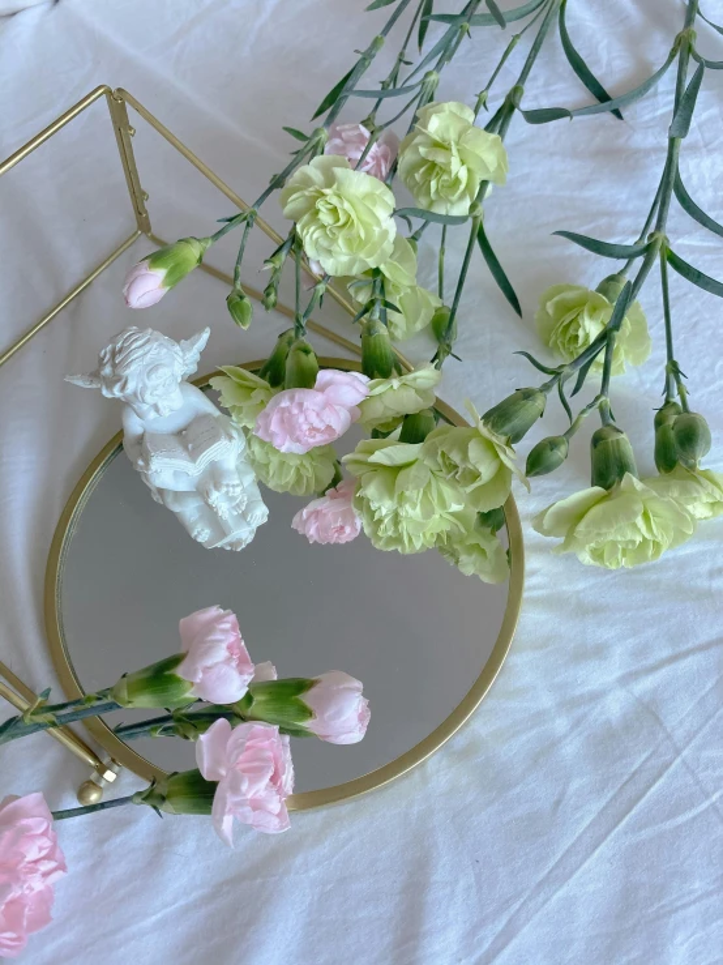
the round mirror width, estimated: 19.5cm
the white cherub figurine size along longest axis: 9.8cm
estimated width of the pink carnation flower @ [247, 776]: 3.8cm
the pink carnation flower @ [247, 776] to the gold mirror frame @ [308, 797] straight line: 12.3cm
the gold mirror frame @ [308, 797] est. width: 19.2cm
